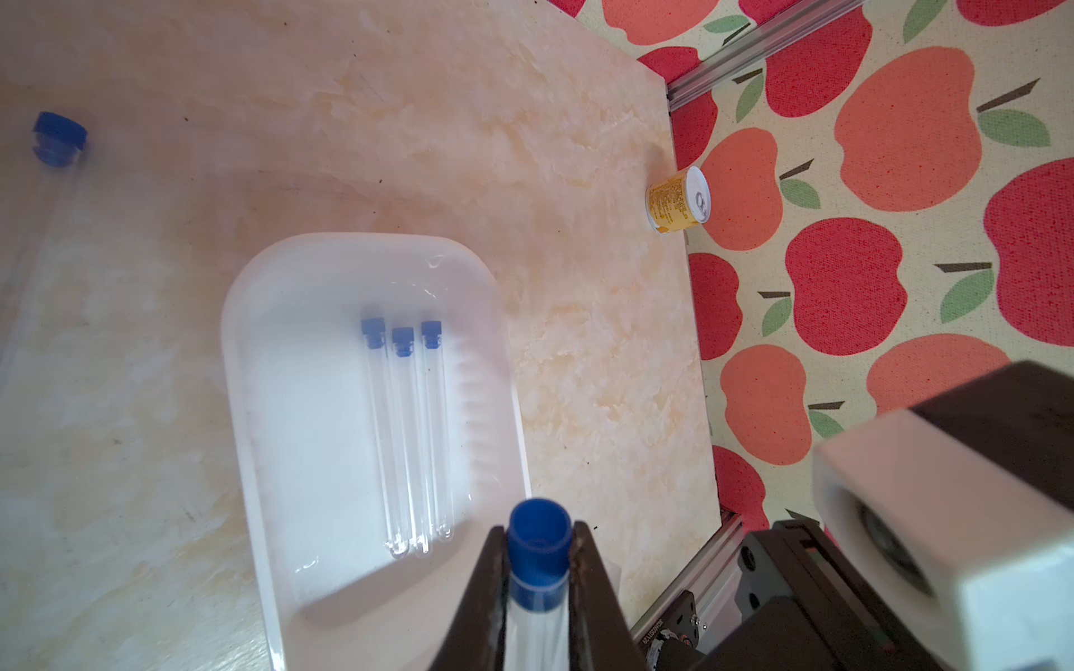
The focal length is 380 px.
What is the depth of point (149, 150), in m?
0.207
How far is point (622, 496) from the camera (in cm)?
45.7
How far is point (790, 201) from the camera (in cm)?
58.9
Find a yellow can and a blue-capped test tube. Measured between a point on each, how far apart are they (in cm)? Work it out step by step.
Yellow can: pixel (677, 199), depth ≈ 52.3 cm
Blue-capped test tube: pixel (430, 327), depth ≈ 29.8 cm
Difference in the image plane ≈ 33.0 cm
Depth difference = 52.3 − 29.8 = 22.5 cm
Distance = √(difference in the image plane² + depth difference²) = √(33.0² + 22.5²) = 39.9 cm
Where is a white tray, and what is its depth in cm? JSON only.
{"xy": [356, 609], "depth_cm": 25.2}
